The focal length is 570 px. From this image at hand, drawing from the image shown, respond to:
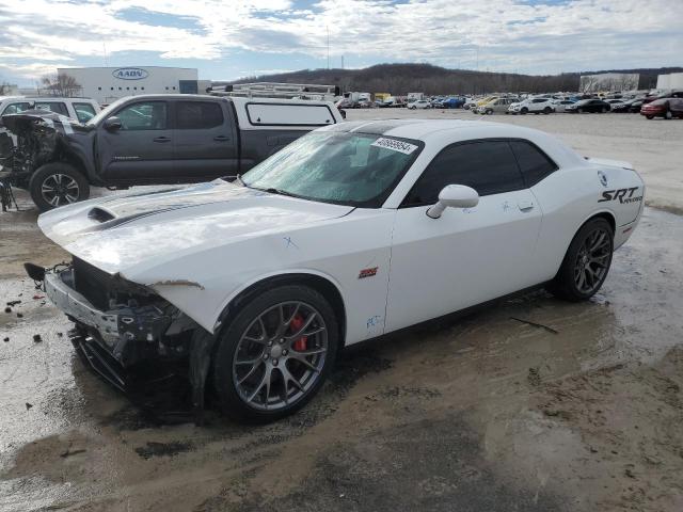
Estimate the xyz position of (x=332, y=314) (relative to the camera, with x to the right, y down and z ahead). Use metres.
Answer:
(-0.05, 0.33, 3.24)

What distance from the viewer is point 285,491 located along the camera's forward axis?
267 centimetres

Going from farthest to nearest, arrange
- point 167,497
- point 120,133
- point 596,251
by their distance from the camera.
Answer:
point 120,133, point 596,251, point 167,497

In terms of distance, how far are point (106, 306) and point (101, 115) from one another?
6.49 meters

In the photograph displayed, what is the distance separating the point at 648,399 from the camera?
11.5 ft

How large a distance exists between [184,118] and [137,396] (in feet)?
22.0

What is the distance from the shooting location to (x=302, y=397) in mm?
3273

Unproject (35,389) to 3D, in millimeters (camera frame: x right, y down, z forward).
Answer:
(-1893, 829, 3508)

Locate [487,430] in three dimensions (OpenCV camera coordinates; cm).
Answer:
(82, 98, 318)

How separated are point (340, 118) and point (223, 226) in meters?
7.46

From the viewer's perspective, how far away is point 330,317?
3.23 metres

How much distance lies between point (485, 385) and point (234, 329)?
1736 mm

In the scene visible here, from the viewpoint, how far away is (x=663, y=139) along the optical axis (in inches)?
877

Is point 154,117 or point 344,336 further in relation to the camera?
point 154,117

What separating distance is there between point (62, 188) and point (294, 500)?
7.58 metres

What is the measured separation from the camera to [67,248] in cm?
311

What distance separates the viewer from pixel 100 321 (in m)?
2.88

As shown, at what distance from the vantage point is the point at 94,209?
3629mm

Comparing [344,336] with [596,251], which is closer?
[344,336]

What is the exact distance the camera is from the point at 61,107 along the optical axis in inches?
509

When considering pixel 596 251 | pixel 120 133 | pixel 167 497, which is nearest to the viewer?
pixel 167 497

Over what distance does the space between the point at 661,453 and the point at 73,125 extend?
8638 mm

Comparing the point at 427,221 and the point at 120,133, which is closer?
the point at 427,221
